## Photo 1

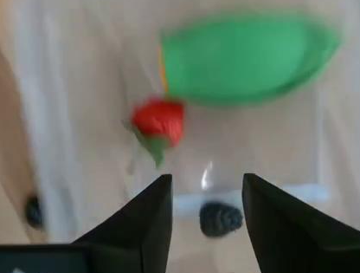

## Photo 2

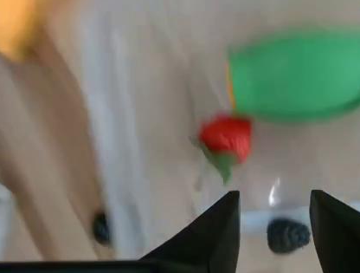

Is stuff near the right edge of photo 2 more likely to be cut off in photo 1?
no
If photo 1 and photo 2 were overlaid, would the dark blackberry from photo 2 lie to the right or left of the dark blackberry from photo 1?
right
